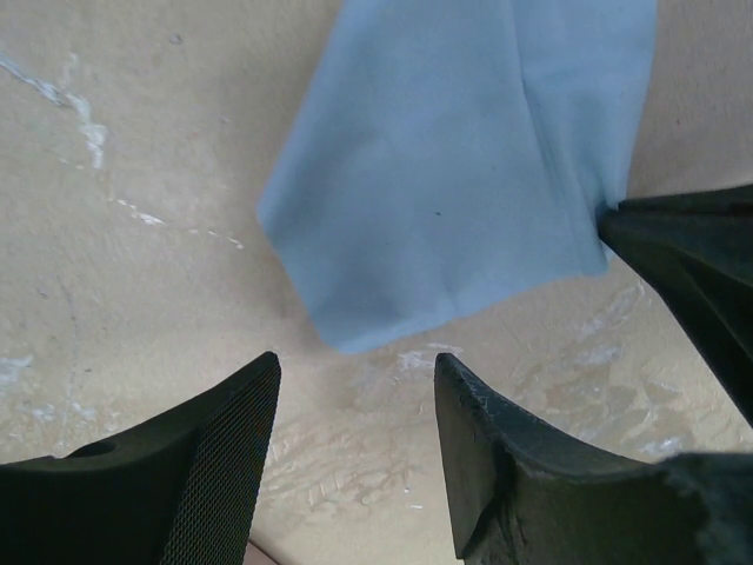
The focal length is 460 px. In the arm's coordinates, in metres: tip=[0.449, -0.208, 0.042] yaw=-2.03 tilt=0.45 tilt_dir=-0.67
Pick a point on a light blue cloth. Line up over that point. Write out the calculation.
Light blue cloth: at (453, 161)
Going straight down, the gripper lands at: (353, 330)
Error right in the image ≈ 0.032 m
Error up in the image ≈ 0.061 m
Image right, in the arm's axes = (cos(yaw), sin(yaw)) = (cos(-2.03), sin(-2.03)) = (-0.443, -0.896)
Image up, in the arm's axes = (-sin(yaw), cos(yaw)) = (0.896, -0.443)
Move = error right · image right + error up · image up = 0.032 · (-0.443, -0.896) + 0.061 · (0.896, -0.443) = (0.040, -0.056) m
New position = tip + move = (0.449, -0.208) + (0.040, -0.056) = (0.489, -0.264) m
Distance to move = √(0.040² + (-0.056)²) = 0.069 m
Lined up already (within 0.02 m)? 0.069 ≥ 0.02, so no
